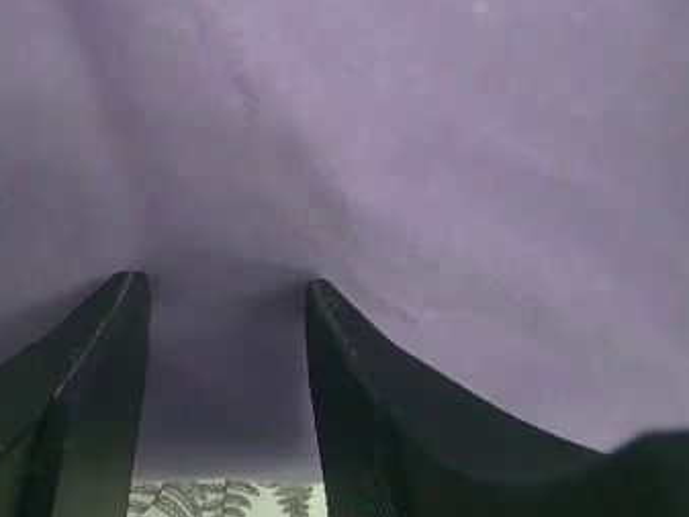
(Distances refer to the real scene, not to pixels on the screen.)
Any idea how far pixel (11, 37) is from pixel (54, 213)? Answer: ~32 mm
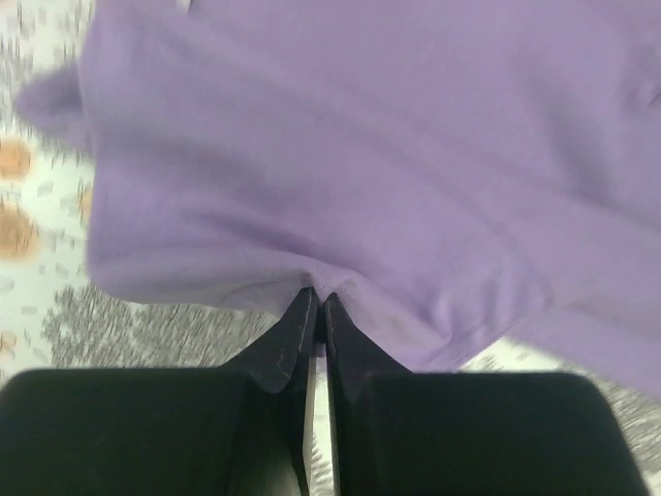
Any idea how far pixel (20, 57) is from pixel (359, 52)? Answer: ~163 mm
